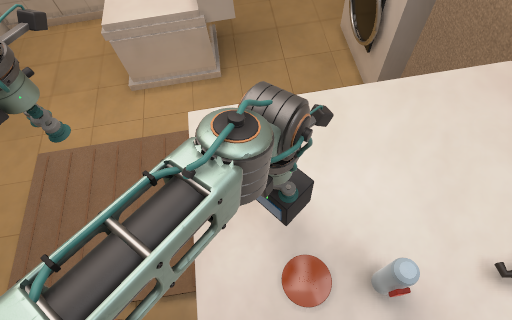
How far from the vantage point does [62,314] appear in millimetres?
202

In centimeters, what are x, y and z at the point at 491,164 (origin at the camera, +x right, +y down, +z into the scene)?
(54.0, 1.0, 72.6)

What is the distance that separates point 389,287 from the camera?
21.54 inches

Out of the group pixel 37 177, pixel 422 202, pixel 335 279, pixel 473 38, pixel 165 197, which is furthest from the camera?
pixel 37 177

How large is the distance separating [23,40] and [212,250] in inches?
98.41

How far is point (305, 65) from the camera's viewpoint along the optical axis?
197.6 centimetres

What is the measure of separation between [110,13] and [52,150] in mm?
830

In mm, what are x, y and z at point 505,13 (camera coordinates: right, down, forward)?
(728, -428, 923)

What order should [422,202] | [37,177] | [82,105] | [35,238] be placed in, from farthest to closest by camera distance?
[82,105], [37,177], [35,238], [422,202]

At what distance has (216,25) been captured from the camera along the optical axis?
221.7 cm

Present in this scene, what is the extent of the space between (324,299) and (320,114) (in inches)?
15.04

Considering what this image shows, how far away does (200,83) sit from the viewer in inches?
77.44

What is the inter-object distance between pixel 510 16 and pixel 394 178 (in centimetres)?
64.0

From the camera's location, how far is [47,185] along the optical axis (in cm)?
166.5

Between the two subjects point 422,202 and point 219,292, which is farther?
point 422,202

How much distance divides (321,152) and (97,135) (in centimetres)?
151.6

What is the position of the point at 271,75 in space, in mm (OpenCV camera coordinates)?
(96, -523, 1957)

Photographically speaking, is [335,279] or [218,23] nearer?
[335,279]

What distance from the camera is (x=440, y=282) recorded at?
0.616 m

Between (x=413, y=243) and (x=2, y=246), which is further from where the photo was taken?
(x=2, y=246)

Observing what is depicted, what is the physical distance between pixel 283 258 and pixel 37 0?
2556 mm

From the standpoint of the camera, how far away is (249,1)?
2.318 m

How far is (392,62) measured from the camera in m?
1.577
